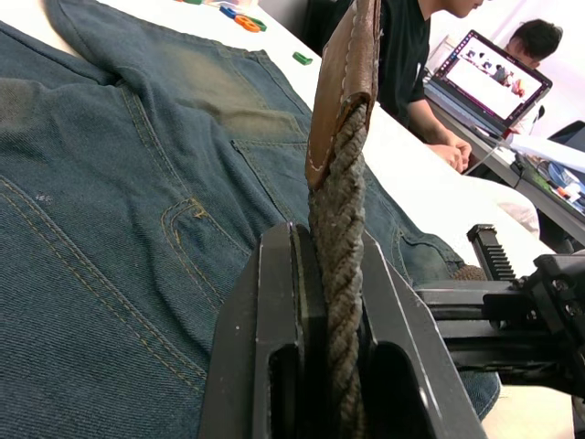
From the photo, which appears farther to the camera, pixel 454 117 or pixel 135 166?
pixel 454 117

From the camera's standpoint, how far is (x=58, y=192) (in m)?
0.200

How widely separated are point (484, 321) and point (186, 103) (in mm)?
282

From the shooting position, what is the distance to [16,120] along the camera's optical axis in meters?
0.208

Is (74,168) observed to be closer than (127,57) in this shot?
Yes

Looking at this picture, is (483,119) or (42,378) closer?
(42,378)

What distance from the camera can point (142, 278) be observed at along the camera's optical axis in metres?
0.188

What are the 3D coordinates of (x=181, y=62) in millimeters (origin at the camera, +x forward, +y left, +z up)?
(389, 117, 170)

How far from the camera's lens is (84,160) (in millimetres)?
222

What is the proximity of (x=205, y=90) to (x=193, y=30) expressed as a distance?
0.179 meters

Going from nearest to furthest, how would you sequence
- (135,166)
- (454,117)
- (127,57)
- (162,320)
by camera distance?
(162,320)
(135,166)
(127,57)
(454,117)

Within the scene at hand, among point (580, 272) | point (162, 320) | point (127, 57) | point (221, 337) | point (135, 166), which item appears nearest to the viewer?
point (221, 337)

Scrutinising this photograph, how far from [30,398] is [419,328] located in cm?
14.9

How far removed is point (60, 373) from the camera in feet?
0.475

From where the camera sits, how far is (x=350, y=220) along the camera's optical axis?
0.063 metres

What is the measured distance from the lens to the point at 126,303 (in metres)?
0.176

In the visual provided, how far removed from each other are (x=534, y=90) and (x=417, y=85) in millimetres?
538

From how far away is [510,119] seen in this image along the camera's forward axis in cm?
131.3

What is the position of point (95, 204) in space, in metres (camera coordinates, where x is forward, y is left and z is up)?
(0.205, 0.111, 0.009)

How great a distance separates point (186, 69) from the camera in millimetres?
382

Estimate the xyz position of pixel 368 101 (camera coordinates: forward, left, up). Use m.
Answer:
(0.068, -0.015, 0.022)

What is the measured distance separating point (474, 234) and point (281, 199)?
5.82 inches

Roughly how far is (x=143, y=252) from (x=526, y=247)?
555 mm
